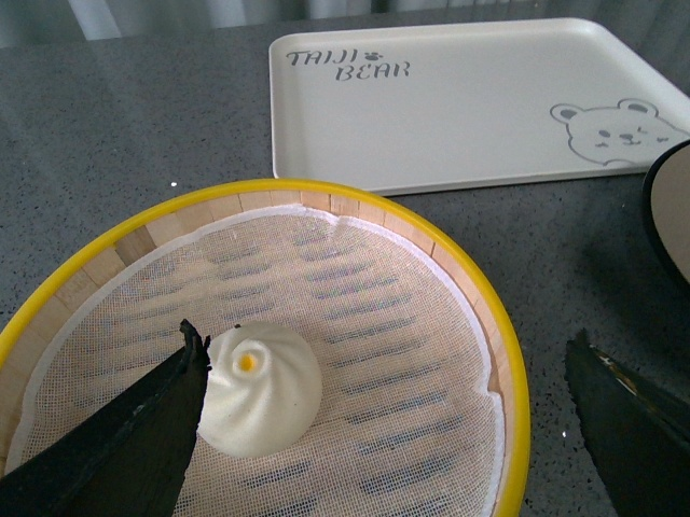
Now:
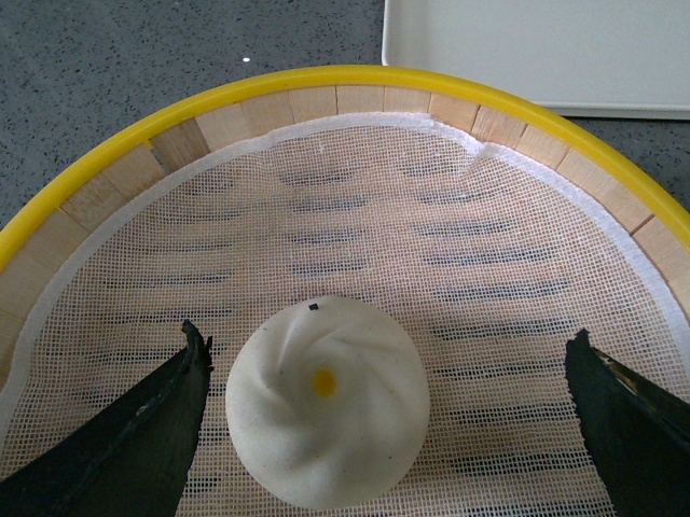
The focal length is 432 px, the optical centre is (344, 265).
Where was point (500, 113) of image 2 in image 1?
[343, 197]
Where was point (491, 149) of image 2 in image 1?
[344, 219]
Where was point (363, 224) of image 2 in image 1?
[270, 280]
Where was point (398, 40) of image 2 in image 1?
[285, 158]
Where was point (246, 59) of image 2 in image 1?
[173, 184]
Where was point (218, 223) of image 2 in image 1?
[167, 295]
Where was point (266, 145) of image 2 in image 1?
[196, 238]
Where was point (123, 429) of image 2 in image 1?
on the gripper
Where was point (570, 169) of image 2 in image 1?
[390, 224]
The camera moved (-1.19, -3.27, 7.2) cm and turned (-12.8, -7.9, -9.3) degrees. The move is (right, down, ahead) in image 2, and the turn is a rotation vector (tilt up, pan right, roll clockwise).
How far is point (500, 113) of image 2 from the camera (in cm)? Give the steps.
Match in image 1: (343, 197)
Lens distortion: small
Without the rotation = (343, 197) rotated by (12.8, 7.9, 9.3) degrees = (425, 97)
Parallax in x = 425 − 500 = -75 px
Pixels from centre = 425 − 344 = 81 px
Depth = (focal length × move right − pixels from centre × move ahead) ÷ parallax = (432 × (-1.19) − 81 × 7.2) ÷ (-75) = (-514.08 − 583.2) ÷ (-75) = -1097.28 ÷ (-75) = 14.6 cm
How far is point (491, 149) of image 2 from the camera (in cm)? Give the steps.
Match in image 1: (344, 219)
Lens distortion: small
Without the rotation = (344, 219) rotated by (12.8, 7.9, 9.3) degrees = (422, 122)
Parallax in x = 422 − 491 = -69 px
Pixels from centre = 422 − 344 = 78 px
Depth = (focal length × move right − pixels from centre × move ahead) ÷ parallax = (432 × (-1.19) − 78 × 7.2) ÷ (-69) = (-514.08 − 561.6) ÷ (-69) = -1075.68 ÷ (-69) = 15.6 cm
